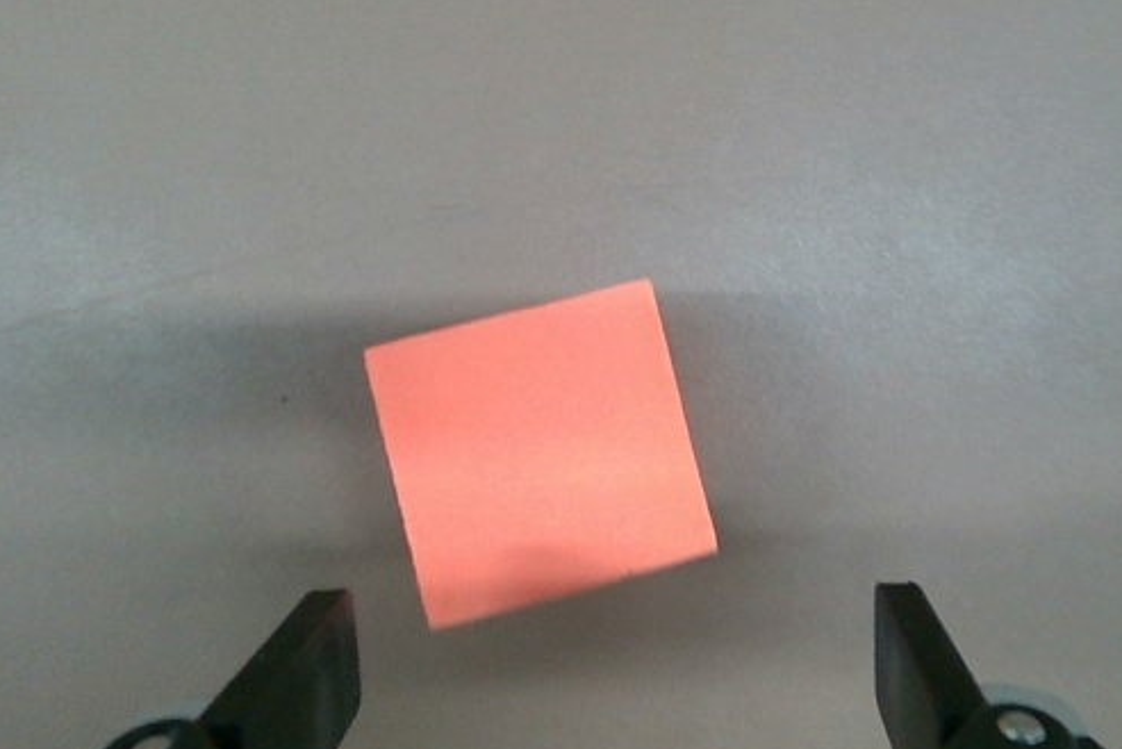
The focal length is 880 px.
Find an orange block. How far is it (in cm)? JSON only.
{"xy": [547, 483], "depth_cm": 17.6}
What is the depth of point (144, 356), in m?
0.23
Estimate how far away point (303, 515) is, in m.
0.23
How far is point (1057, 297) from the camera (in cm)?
23.8
